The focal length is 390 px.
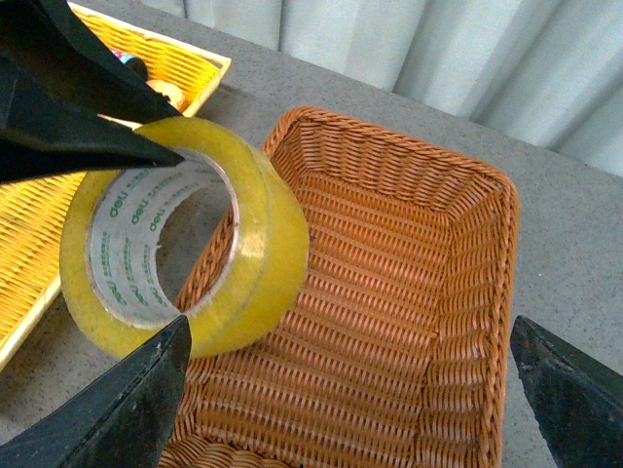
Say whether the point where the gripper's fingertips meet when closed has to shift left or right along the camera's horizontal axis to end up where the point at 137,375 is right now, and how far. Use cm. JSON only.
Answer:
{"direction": "left", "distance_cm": 4.1}

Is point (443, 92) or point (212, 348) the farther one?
point (443, 92)

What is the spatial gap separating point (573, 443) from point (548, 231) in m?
0.424

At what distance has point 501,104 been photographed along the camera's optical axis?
0.528 m

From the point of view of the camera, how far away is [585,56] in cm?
42.3

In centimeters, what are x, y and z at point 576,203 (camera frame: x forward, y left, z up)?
(47.3, -32.5, 4.4)

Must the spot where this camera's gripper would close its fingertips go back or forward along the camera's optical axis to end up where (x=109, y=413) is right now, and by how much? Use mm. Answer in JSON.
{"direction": "back", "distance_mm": 36}

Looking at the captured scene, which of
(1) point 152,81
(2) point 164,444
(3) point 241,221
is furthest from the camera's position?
(1) point 152,81

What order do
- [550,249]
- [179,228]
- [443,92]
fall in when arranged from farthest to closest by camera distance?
[443,92] → [550,249] → [179,228]

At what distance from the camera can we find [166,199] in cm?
21.1

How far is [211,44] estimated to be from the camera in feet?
1.727

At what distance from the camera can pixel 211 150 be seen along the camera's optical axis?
0.545 ft

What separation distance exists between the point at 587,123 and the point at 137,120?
56.5 cm

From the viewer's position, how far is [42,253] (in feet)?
1.103

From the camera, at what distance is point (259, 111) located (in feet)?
1.548

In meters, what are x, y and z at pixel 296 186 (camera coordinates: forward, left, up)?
(0.402, 0.016, 0.054)

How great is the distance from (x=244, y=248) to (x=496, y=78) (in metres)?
0.473

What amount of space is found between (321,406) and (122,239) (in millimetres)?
194

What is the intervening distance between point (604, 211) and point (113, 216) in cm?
53.8

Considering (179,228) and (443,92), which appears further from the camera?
(443,92)

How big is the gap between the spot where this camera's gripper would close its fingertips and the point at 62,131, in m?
0.110

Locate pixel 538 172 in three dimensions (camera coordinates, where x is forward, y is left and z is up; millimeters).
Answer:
(492, -290, 85)

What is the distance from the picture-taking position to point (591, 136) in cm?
51.8

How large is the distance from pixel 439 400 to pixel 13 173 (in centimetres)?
30.3

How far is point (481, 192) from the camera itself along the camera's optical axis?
384 mm

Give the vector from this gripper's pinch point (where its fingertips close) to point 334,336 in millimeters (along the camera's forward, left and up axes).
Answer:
(227, -11, -60)

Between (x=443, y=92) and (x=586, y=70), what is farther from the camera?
(x=443, y=92)
